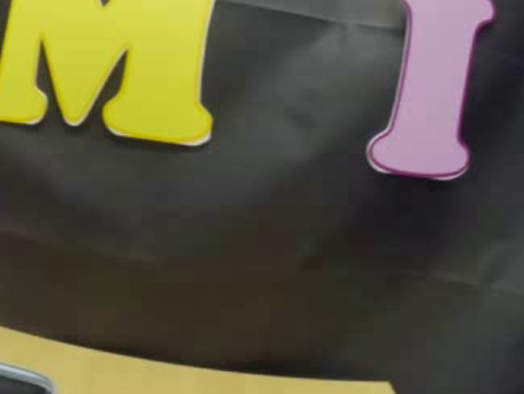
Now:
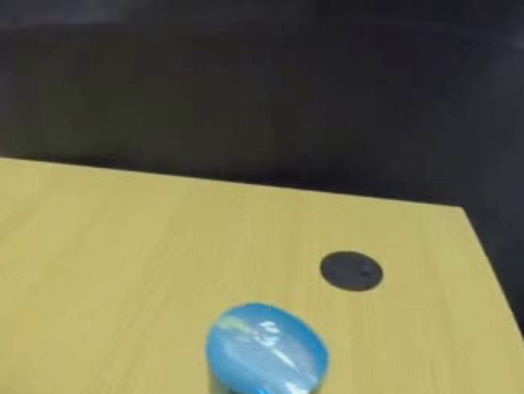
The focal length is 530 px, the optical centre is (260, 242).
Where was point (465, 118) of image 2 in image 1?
[394, 327]
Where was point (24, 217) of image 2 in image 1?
out of view
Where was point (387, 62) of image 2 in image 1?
[343, 291]
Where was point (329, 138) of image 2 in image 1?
[295, 342]
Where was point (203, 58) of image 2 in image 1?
[208, 284]
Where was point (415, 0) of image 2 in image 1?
[369, 248]
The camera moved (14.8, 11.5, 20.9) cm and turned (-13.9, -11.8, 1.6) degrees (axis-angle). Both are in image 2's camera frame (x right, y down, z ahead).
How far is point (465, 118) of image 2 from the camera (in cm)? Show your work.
Same point in image 1: (394, 327)
Lens distortion: too large to triangulate
Estimated depth ≈ 57.6 cm
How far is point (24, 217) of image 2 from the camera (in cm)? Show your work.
Same point in image 1: out of view, so can't triangulate
Estimated depth ≈ 51.6 cm
